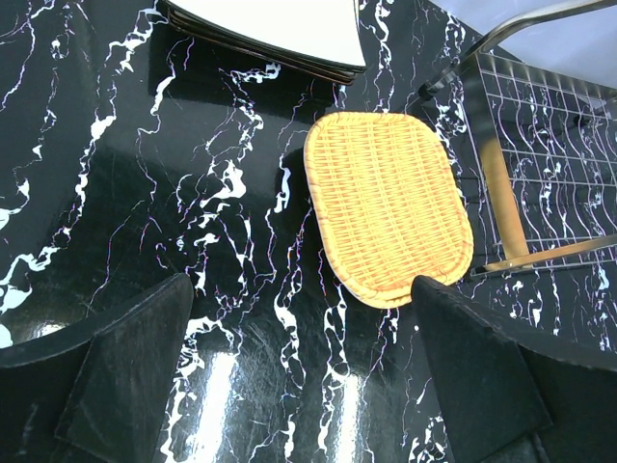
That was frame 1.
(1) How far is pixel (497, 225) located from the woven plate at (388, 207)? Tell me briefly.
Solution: 5.5 inches or so.
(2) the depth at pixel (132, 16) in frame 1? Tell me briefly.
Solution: Close to 14.5 inches.
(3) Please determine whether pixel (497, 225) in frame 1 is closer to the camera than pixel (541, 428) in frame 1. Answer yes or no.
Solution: no
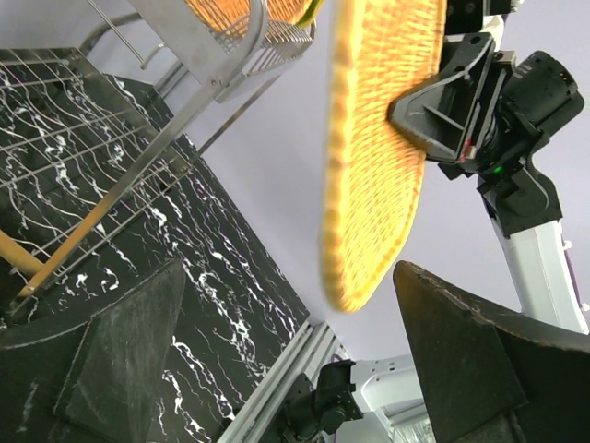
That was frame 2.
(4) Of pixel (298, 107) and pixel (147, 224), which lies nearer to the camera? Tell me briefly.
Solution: Going with pixel (147, 224).
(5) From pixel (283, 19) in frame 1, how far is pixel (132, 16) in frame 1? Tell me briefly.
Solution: approx 5.9 inches
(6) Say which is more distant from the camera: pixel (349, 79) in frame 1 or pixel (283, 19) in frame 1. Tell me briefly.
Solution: Pixel (349, 79) in frame 1 is the farther one.
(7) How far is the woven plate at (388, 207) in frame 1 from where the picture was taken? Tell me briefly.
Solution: I'd estimate 16.5 inches.
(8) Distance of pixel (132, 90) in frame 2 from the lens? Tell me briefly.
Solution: That's 32.3 inches.
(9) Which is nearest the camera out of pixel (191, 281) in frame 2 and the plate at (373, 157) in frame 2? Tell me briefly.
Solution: The plate at (373, 157) in frame 2 is nearer the lens.
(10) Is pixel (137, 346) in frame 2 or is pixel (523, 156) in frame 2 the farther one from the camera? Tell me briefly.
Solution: The more distant is pixel (523, 156) in frame 2.
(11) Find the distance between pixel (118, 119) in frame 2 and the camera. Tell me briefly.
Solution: Around 28.4 inches.
